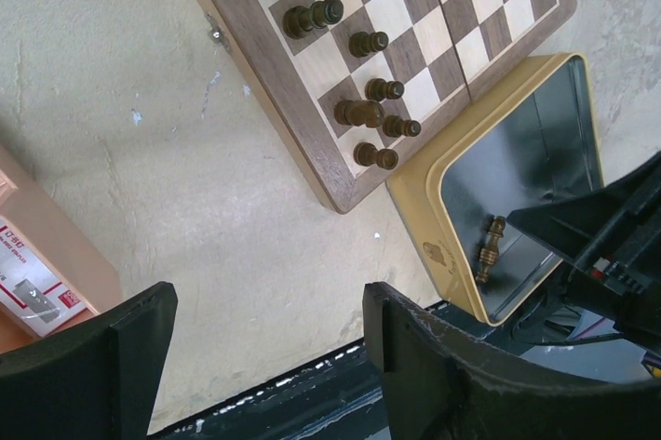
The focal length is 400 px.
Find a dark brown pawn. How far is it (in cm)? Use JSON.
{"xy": [384, 157], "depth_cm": 25.8}
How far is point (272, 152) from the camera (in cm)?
28.1
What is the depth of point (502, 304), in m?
0.38
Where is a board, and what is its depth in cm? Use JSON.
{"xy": [304, 73], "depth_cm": 25.0}
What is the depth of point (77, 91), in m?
0.22
